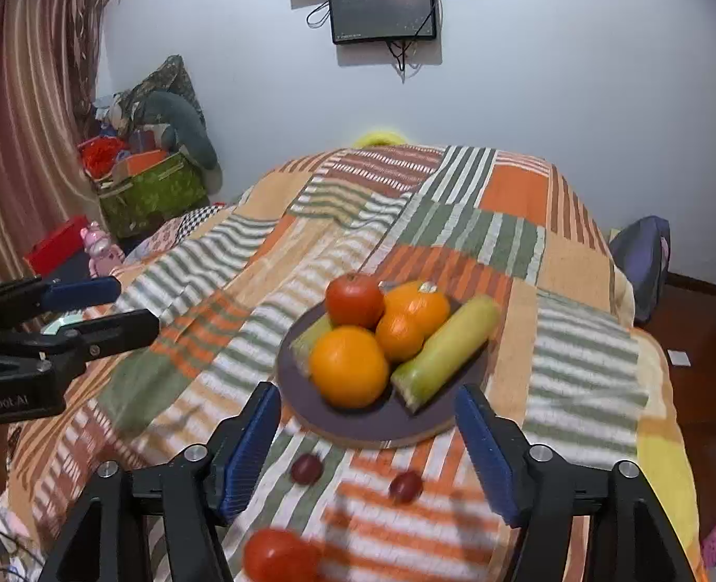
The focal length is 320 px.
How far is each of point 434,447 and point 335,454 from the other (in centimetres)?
7.4

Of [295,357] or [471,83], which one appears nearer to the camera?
[295,357]

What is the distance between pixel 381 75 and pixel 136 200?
119.7 cm

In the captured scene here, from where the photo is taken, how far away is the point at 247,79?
119.7 cm

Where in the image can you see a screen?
(383, 8)

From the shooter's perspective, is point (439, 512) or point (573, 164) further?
point (573, 164)

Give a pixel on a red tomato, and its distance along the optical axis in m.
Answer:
(354, 299), 0.260 m

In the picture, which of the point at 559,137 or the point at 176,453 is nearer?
the point at 176,453

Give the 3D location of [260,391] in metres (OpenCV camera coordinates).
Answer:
(-0.034, 0.035, 0.105)

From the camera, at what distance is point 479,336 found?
0.821 ft

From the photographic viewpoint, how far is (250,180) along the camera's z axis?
5.073 feet

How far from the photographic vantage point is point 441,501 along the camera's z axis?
182mm

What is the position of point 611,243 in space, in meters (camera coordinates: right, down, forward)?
(1.112, -0.230, 1.094)

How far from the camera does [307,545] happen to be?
0.14 meters

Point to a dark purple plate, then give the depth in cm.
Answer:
(344, 425), 23.3 cm

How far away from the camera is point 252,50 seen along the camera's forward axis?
1.10m

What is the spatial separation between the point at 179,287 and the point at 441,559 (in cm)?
44.1

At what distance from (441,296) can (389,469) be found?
15.1cm

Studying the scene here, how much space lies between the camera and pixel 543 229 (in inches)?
16.86

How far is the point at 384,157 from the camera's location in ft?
1.97
